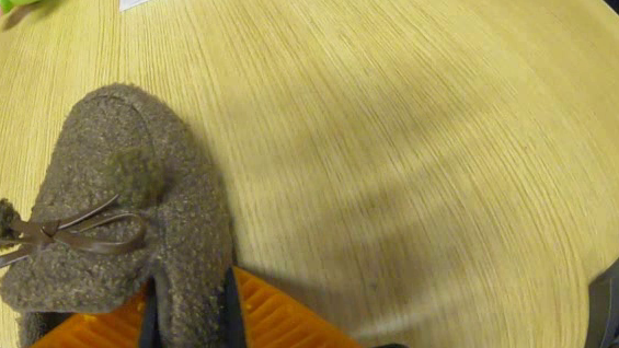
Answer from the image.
1. how far apart the wooden table at [415, 101] and the spot at pixel [421, 42]
Use metres. Answer in JSON.
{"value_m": 0.054}
2. How far does the wooden table at [415, 101] lie from the point of view of this shot, in metres? Answer in JSON.
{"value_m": 0.197}
3. Estimate depth: the fuzzy brown shoe at [125, 199]. Use metres. Answer in JSON.
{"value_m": 0.124}
4. Depth of the spot at pixel [380, 54] from the viewer, in metres? Answer in JSON.
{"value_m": 0.213}
5. Distance of the spot at pixel [197, 270] from the lens, in metres? Answer in JSON.
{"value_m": 0.124}
